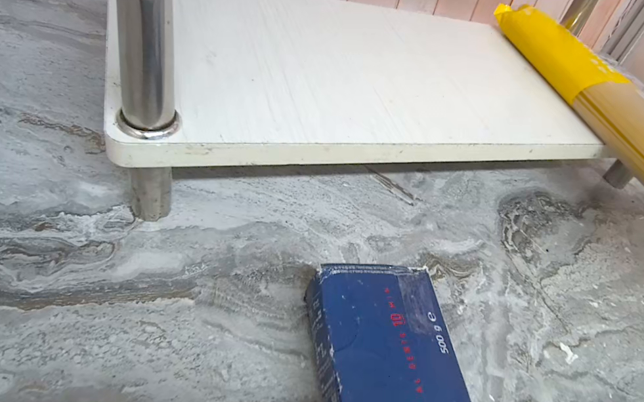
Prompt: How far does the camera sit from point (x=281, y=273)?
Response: 281 millimetres.

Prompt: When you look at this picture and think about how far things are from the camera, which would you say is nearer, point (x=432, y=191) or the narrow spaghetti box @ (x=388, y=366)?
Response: The narrow spaghetti box @ (x=388, y=366).

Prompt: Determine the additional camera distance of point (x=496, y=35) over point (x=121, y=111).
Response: 225 millimetres.

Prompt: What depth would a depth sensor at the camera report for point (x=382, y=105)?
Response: 312 millimetres.

